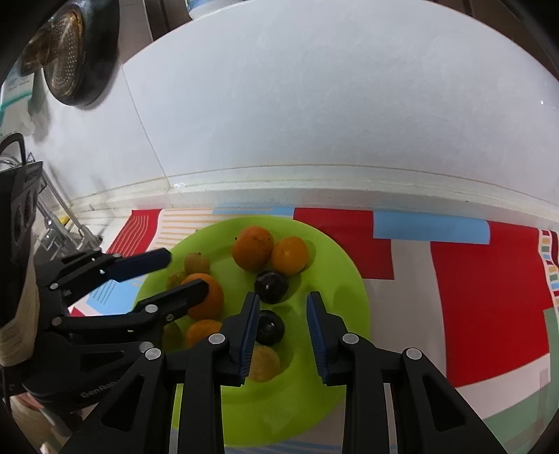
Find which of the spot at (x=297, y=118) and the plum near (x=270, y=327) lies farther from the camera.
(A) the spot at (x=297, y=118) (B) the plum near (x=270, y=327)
A
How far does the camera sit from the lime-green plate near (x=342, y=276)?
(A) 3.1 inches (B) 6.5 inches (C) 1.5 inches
B
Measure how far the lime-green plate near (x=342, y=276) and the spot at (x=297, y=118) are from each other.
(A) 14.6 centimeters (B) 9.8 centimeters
A
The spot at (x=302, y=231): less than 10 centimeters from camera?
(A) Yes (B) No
B
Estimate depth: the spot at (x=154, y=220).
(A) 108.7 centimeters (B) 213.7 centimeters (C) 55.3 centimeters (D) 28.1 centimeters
D
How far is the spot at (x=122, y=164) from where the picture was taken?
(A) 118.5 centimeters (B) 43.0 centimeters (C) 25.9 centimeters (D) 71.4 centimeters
C
